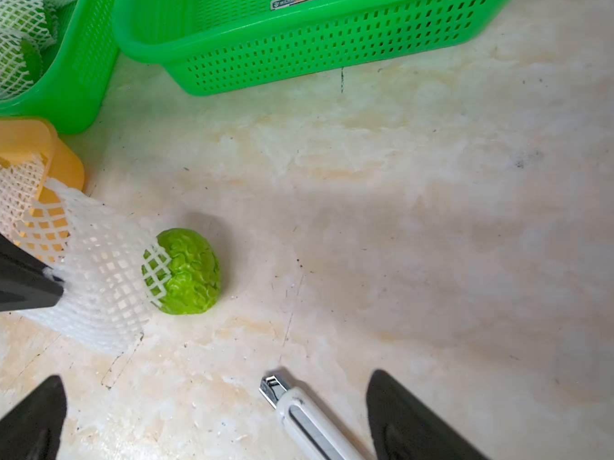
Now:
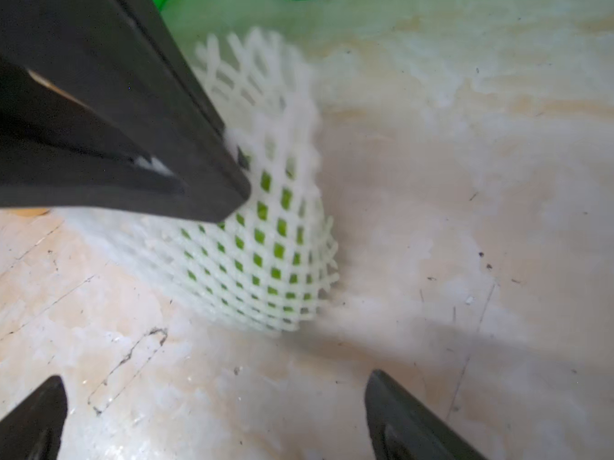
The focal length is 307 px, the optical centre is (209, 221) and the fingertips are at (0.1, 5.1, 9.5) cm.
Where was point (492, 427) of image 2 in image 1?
[301, 343]
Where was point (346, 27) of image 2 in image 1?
[229, 119]
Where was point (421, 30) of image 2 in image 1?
[270, 123]
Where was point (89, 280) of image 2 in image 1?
[85, 312]
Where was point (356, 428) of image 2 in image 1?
[245, 359]
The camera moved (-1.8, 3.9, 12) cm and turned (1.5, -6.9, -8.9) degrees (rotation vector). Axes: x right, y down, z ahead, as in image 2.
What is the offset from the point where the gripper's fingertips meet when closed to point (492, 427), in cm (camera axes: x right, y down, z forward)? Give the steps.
Same point in image 1: (301, 343)
Lens distortion: small
Corrected for the turn = (301, 343) rotated by (-1.5, 6.9, 8.9) degrees = (322, 374)
Disparity in x = 322 - 492 = -170 px
Pixels from centre = 322 - 209 = 113 px
Depth = (focal length * move right - pixels from centre * move ahead) / disparity = (307 * (-1.8) - 113 * 12) / (-170) = (-552.6 - 1356) / (-170) = -1908.6 / (-170) = 11.2 cm
Right of the camera ~ 10.4 cm
Down from the camera ~ 7.0 cm
From the fingertips = (right, down, depth) - fingertips = (10.4, 7.0, 11.2) - (0.1, 5.1, 9.5) = (10.3, 1.9, 1.7) cm
Is that point where the fingertips would close? no
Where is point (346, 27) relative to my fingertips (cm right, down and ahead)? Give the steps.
Same point in image 1: (229, 119)
Lens distortion: small
Corrected for the turn = (229, 119) rotated by (-1.5, 6.9, 8.9) degrees = (281, 133)
Disparity in y = 133 - 27 = 106 px
Pixels from centre = 133 - 221 = -88 px
Depth = (focal length * move down - pixels from centre * move ahead) / disparity = (307 * 3.9 - (-88) * 12) / 106 = (1197.3 - (-1056)) / 106 = 2253.3 / 106 = 21.3 cm
Right of the camera ~ 9.5 cm
Down from the camera ~ -12.6 cm
From the fingertips = (right, down, depth) - fingertips = (9.5, -12.6, 21.3) - (0.1, 5.1, 9.5) = (9.4, -17.7, 11.8) cm
Is that point where the fingertips would close? no
